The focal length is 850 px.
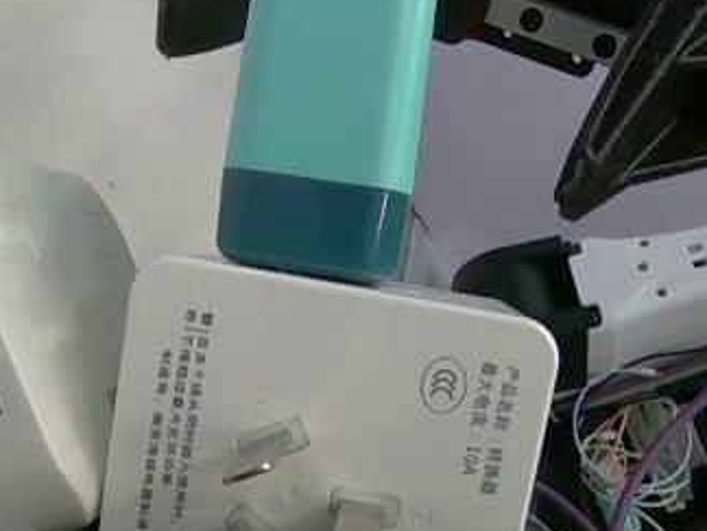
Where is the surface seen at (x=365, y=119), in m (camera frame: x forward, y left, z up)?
(0.119, -0.002, 0.020)

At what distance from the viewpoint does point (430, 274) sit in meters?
0.771

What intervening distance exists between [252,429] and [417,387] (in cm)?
2.4

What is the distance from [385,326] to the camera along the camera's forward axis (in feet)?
0.379

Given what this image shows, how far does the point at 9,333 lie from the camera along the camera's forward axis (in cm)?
11.2

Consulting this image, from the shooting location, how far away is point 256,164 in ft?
0.391

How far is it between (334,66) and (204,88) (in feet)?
1.414

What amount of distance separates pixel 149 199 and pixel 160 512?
0.328 m

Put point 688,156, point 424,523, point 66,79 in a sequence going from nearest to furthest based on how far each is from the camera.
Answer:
point 424,523 → point 688,156 → point 66,79

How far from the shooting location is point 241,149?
0.120 meters

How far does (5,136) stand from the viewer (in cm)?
35.4

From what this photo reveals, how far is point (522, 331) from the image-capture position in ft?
0.376

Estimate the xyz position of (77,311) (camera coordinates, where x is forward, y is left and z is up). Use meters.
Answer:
(0.131, 0.042, -0.007)

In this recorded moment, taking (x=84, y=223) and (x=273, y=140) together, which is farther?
(x=84, y=223)

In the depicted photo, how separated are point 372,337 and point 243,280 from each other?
0.75 inches

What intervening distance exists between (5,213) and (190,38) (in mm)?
69

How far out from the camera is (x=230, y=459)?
117mm

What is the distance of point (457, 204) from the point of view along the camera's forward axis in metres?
0.802

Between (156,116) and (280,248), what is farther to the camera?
(156,116)

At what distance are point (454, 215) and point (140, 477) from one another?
0.705 metres

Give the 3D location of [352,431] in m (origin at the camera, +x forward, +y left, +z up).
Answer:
(0.116, 0.000, -0.023)

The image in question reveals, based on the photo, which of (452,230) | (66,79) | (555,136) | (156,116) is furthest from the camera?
(452,230)

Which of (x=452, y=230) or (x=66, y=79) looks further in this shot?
(x=452, y=230)
